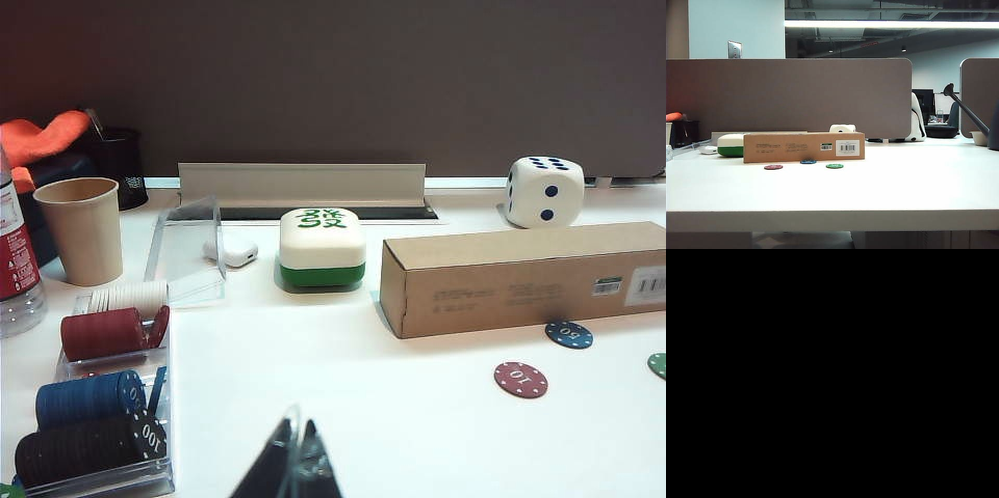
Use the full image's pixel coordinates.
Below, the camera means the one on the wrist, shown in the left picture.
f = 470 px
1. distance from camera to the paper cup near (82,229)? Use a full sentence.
The z-distance from the camera to the paper cup near (82,229) is 45 centimetres.
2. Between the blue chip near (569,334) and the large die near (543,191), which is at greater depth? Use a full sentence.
Looking at the blue chip near (569,334) and the large die near (543,191), the one further back is the large die.
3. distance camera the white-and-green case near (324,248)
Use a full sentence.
The range from the camera to the white-and-green case near (324,248) is 45 centimetres.
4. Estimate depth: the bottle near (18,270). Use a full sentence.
In this image, the depth of the bottle near (18,270) is roughly 39 centimetres.
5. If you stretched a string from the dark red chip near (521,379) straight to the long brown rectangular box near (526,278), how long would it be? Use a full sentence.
The vector from the dark red chip near (521,379) to the long brown rectangular box near (526,278) has a length of 9 centimetres.
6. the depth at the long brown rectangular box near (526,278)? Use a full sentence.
The range from the camera to the long brown rectangular box near (526,278) is 41 centimetres.
